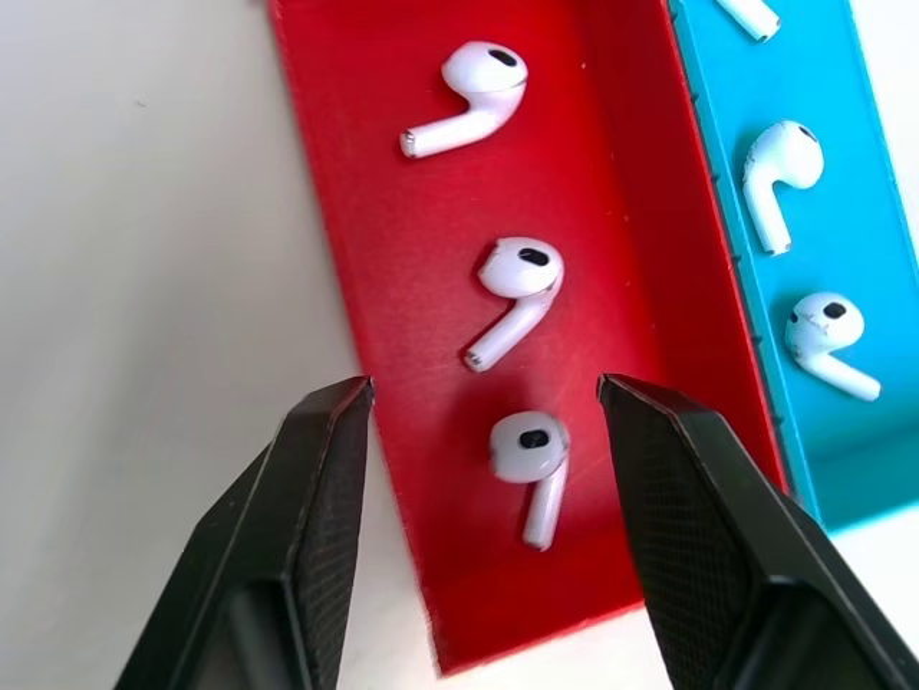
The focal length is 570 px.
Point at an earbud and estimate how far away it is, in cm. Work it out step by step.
Location: (824, 322)
Edges: (815, 293), (839, 387)
Span in the image = sqrt((839 - 815)^2 + (387 - 293)^2) = 97 px
Real span: about 3.0 cm
Distance = focal length * real span / span in the image = 570 * 3.0 / 97 = 17.6 cm
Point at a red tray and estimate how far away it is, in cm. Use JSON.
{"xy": [595, 171], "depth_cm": 16.3}
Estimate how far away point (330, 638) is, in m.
0.069
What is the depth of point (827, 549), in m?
0.060
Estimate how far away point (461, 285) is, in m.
0.155
